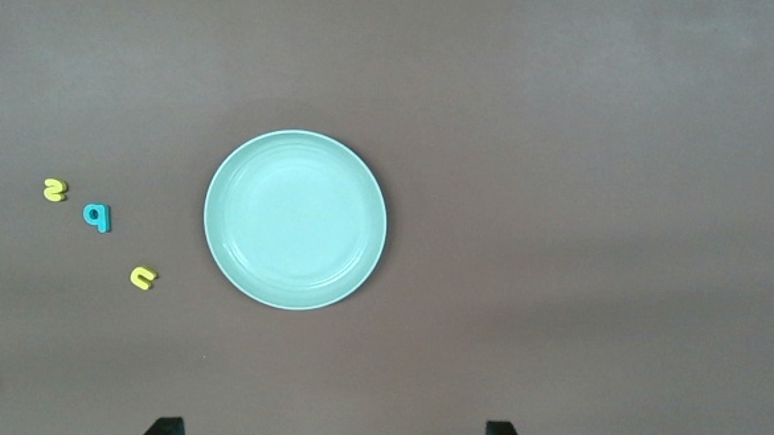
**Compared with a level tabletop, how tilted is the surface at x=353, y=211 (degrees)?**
7

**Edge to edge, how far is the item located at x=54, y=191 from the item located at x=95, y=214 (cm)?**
2.5

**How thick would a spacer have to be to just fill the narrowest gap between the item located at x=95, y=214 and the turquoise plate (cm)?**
11.5

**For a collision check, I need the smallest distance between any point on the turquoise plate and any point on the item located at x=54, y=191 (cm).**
16.2

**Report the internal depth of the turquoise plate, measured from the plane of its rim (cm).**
1.6

